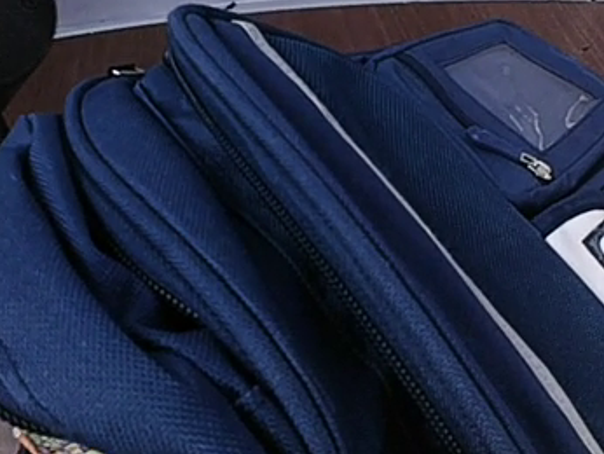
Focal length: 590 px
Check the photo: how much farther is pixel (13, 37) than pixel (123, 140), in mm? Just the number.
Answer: 56
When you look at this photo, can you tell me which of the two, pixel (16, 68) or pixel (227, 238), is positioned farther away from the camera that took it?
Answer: pixel (16, 68)
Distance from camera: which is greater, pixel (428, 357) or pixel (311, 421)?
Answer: pixel (428, 357)
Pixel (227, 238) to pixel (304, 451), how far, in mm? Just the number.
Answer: 39
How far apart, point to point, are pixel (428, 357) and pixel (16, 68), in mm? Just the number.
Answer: 151
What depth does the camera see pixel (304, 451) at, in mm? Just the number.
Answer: 85
